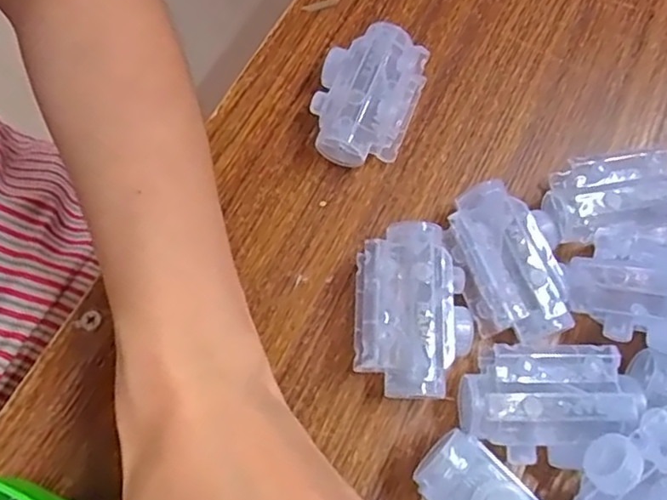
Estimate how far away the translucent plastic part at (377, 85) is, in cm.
29.7
